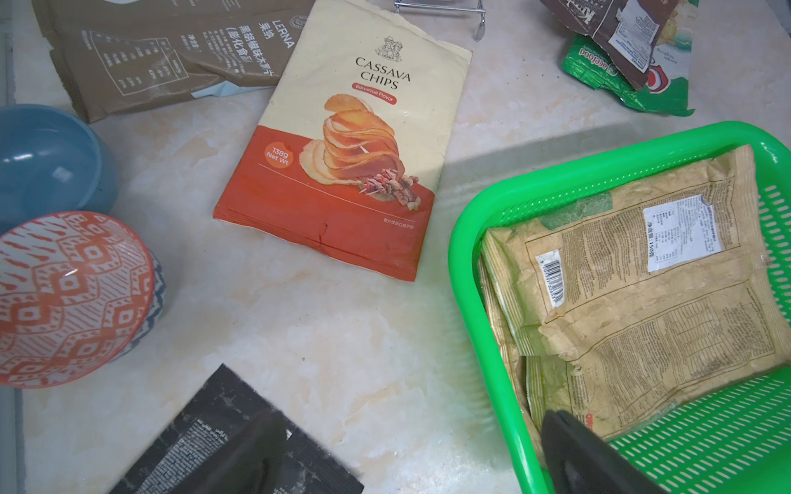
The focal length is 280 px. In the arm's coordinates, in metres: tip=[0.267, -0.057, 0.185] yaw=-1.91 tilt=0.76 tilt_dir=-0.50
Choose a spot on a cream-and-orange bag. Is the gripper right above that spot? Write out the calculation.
Cream-and-orange bag: at (336, 177)
Where the gripper would land: (378, 371)
Error right in the image ≈ -0.046 m
Error up in the image ≈ 0.173 m
Image right, in the arm's axes = (cos(yaw), sin(yaw)) = (cos(-1.91), sin(-1.91)) = (-0.333, -0.943)
Image up, in the arm's axes = (-sin(yaw), cos(yaw)) = (0.943, -0.333)
Move = error right * image right + error up * image up = -0.046 * (-0.333, -0.943) + 0.173 * (0.943, -0.333) = (0.178, -0.014) m
Target = tip + move = (0.267, -0.057) + (0.178, -0.014) = (0.445, -0.071) m
Distance to move = sqrt(0.178^2 + (-0.014)^2) = 0.179 m
Lined up (within 0.02 m)? 0.179 >= 0.02, so no
